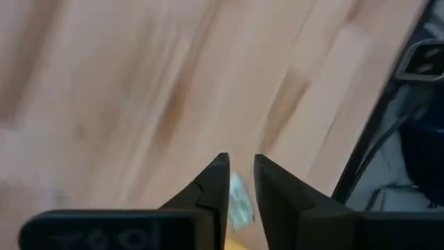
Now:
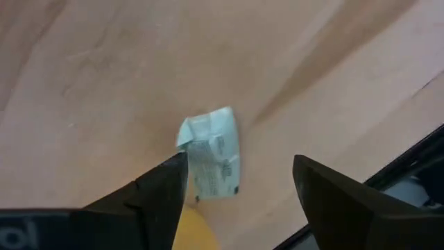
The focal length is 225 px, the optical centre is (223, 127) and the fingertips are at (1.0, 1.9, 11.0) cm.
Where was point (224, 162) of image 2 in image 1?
[241, 201]
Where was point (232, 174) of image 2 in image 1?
[248, 208]
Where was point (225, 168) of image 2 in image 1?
[243, 205]
